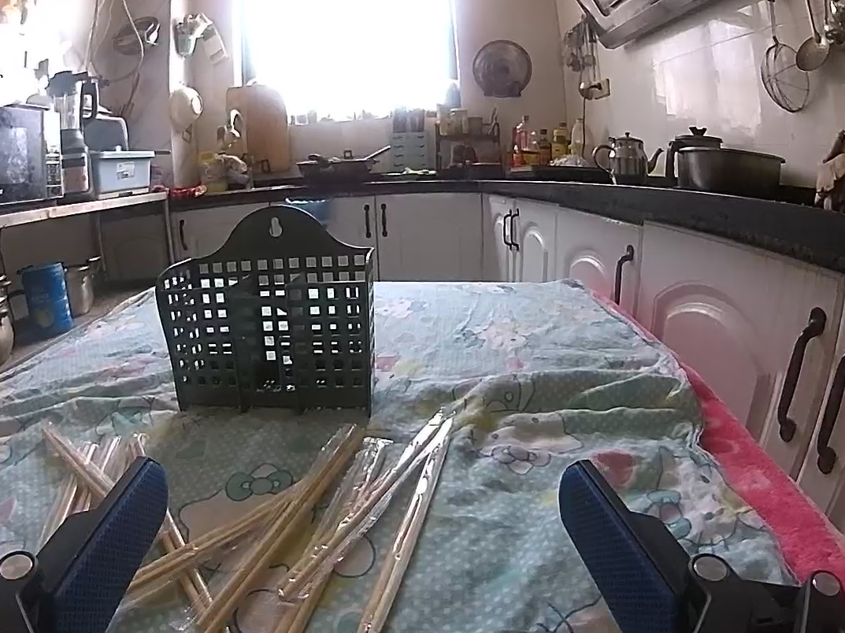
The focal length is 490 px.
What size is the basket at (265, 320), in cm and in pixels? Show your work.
Real span ~ 17.6 cm
Edge pixels: (263, 405), (266, 207)
Span in the image = sqrt((266 - 263)**2 + (405 - 207)**2) = 198 px
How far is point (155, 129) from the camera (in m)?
1.977
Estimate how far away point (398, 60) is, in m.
2.222
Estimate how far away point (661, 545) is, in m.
0.070
